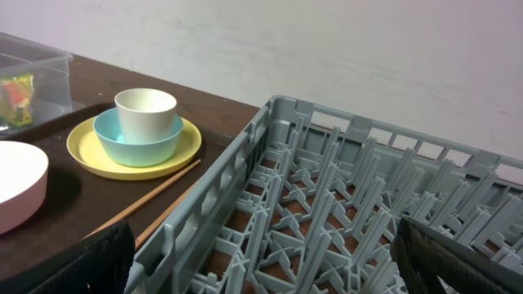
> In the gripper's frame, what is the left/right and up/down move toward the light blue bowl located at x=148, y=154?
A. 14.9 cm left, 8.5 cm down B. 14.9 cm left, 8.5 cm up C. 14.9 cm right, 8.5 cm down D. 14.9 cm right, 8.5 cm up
A. 14.9 cm left, 8.5 cm down
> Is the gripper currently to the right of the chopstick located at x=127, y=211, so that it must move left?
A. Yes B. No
A. Yes
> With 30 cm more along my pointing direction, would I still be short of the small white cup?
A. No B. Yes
A. No
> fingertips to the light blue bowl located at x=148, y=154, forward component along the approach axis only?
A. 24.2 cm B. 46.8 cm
A. 24.2 cm
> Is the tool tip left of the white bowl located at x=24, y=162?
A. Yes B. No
B. No
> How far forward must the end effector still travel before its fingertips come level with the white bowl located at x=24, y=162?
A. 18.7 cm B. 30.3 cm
A. 18.7 cm
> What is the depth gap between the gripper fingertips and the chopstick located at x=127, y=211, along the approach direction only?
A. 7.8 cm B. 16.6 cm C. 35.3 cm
B. 16.6 cm
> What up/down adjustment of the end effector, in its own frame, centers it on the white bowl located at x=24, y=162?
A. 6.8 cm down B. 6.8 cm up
A. 6.8 cm down
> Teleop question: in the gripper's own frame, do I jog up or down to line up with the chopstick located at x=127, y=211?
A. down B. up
A. down
